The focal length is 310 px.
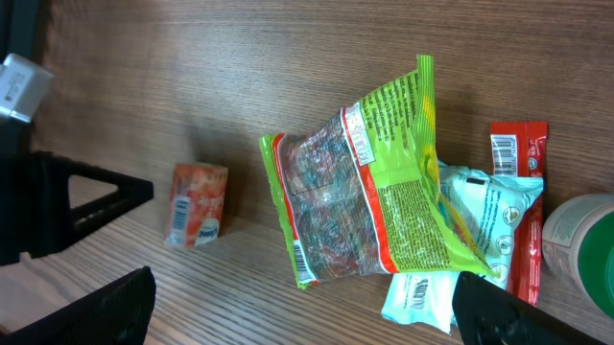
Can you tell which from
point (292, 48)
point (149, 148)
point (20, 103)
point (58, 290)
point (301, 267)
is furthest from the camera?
point (58, 290)

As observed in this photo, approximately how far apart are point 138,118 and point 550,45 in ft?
1.265

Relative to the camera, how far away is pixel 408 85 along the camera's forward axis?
203 millimetres

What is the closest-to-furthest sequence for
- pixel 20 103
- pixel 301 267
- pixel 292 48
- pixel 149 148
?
pixel 20 103
pixel 301 267
pixel 292 48
pixel 149 148

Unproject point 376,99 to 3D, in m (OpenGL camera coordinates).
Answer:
(0.050, 0.050, -0.215)

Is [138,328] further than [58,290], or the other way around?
[58,290]

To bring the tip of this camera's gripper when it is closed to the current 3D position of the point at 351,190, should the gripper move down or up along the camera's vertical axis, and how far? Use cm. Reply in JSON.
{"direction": "up", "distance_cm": 2.1}

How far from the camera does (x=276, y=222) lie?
0.288m

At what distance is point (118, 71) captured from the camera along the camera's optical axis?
36.4 cm

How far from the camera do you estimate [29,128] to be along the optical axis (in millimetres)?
425

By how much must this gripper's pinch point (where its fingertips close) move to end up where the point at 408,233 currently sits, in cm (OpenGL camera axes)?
(6.9, -0.6, -11.0)

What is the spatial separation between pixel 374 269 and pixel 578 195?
146mm

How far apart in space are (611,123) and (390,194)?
151 mm

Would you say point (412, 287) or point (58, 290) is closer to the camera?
point (412, 287)

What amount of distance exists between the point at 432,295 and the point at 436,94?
5.95 inches

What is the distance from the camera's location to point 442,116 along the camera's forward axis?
23.9 centimetres

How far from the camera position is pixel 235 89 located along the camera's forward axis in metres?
0.306

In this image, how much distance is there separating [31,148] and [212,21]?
32.3cm

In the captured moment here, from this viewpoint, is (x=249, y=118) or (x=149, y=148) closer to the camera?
(x=249, y=118)

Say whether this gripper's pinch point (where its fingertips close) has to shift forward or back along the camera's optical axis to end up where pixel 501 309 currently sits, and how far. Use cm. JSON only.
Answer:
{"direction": "back", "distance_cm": 2.2}

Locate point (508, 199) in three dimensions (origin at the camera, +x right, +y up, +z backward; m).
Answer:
(0.127, -0.017, -0.191)

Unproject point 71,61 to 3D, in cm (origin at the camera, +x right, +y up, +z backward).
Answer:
(-29.8, 14.1, -39.5)

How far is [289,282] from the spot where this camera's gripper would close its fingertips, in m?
0.201

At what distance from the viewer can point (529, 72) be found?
0.219m

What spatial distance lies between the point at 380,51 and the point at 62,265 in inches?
18.03

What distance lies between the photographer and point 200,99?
321 millimetres

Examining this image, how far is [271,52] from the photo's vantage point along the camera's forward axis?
292 mm
